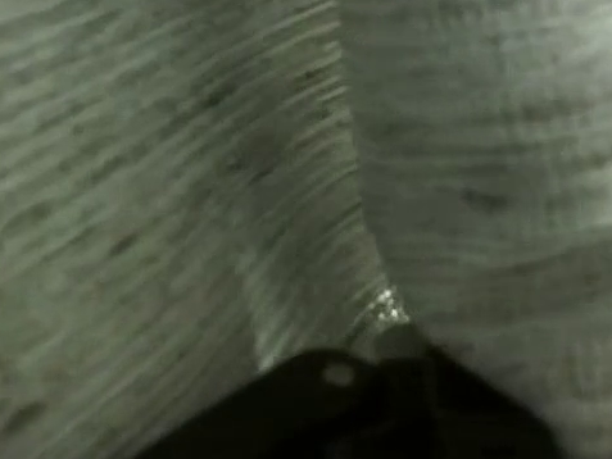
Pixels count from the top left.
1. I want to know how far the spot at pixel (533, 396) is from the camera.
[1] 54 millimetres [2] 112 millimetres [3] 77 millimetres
[2]
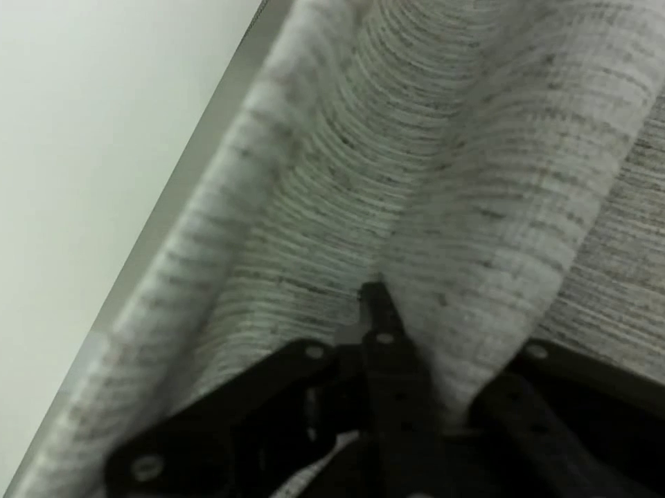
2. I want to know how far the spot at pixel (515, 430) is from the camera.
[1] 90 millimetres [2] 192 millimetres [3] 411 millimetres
[1]
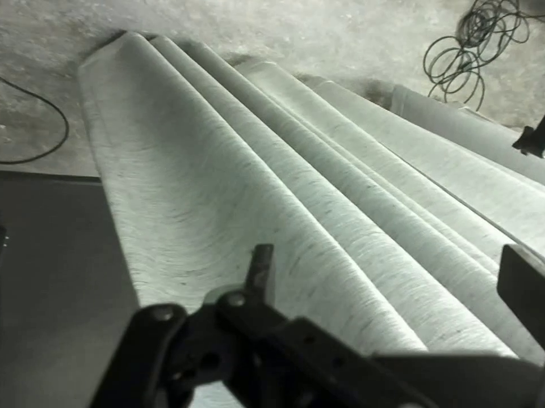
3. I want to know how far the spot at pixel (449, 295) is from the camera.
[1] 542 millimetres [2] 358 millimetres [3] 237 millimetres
[2]
